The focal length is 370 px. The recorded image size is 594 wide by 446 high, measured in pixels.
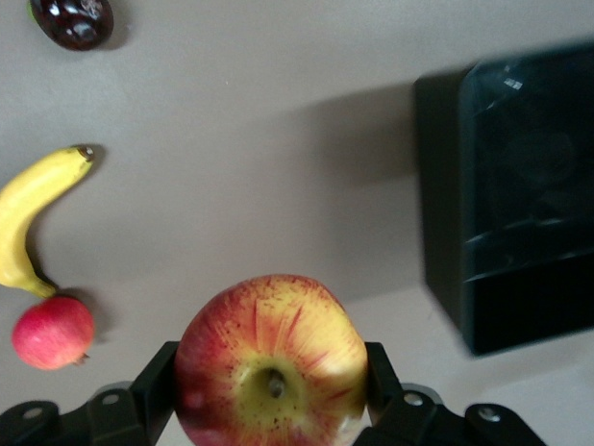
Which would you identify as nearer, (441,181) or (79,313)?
(441,181)

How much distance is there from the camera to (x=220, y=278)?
0.47 meters

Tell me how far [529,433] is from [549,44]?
45.8cm

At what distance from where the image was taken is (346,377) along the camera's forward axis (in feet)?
0.40

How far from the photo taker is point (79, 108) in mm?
373

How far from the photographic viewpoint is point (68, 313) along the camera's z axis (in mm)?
410

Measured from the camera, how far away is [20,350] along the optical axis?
397 mm

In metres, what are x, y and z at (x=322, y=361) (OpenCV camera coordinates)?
(0.008, 0.045, 0.121)

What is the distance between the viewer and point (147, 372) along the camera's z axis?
5.01 inches

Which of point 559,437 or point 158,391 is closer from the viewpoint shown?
point 158,391

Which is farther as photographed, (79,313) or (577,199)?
(577,199)

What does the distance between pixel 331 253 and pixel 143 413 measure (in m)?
0.37

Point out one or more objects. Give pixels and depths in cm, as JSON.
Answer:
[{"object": "apple", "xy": [273, 363], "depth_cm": 12.3}, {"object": "plain red round fruit", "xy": [54, 332], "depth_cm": 39.6}]

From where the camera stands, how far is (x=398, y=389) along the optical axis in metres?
0.12

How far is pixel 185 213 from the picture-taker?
1.405 ft

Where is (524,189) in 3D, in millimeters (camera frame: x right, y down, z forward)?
(288, -42, 469)

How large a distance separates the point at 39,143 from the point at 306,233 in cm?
30.1

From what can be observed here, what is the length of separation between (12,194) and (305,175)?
0.979 feet
